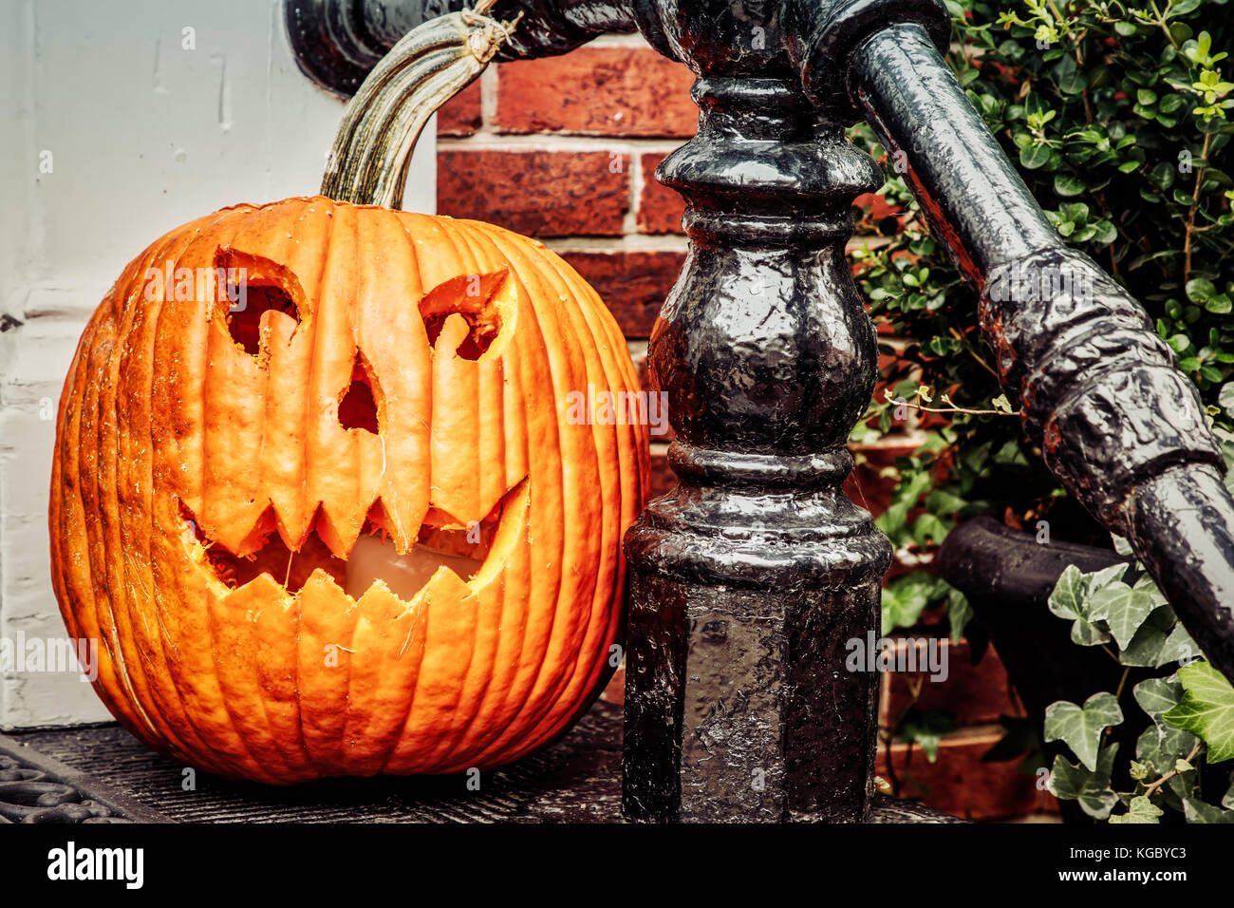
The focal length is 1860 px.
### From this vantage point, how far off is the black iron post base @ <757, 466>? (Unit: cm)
94.0

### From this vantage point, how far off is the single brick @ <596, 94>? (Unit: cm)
143.1

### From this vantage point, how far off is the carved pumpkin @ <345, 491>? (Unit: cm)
99.6

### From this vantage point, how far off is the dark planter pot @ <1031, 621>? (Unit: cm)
121.9

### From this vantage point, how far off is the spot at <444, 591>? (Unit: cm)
100.8

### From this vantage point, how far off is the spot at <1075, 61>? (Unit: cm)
123.3

